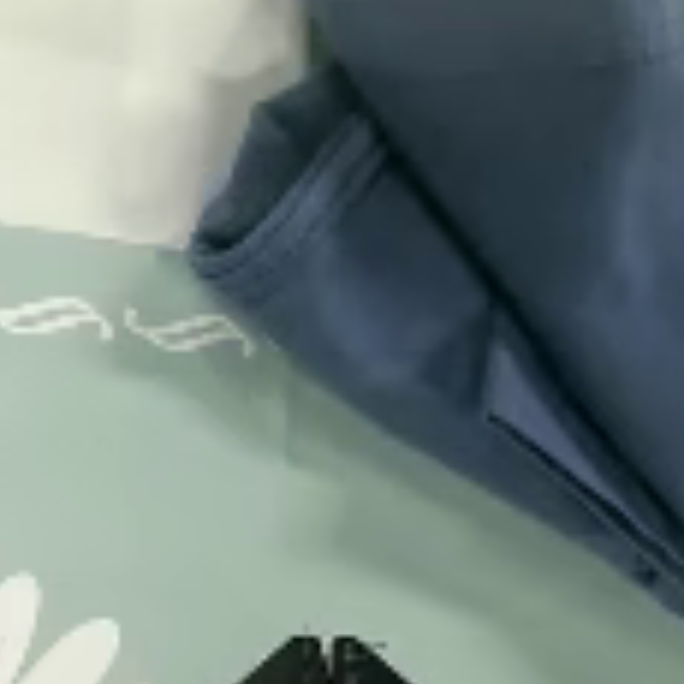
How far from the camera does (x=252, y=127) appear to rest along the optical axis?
339 mm

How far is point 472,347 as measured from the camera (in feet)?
1.173

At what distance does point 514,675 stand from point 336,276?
4.44 inches

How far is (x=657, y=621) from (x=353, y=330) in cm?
12.2

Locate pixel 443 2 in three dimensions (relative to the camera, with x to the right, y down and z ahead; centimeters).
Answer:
(2.1, -7.1, 30.8)

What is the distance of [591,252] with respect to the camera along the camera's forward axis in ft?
1.082

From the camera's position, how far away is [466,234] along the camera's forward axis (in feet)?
1.145

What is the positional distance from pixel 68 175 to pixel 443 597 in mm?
137

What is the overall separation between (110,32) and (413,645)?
161mm

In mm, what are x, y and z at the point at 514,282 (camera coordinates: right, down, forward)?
(41, -14, 345)

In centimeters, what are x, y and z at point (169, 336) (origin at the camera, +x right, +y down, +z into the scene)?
(-3.9, -0.1, 32.6)

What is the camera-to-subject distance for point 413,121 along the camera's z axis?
0.332 meters

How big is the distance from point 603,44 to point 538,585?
141mm

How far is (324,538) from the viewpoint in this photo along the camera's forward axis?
34.0 cm

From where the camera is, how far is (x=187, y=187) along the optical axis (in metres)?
0.331

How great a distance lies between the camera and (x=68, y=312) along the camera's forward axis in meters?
0.315

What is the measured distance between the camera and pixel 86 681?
30.9cm

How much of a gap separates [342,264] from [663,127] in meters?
0.081
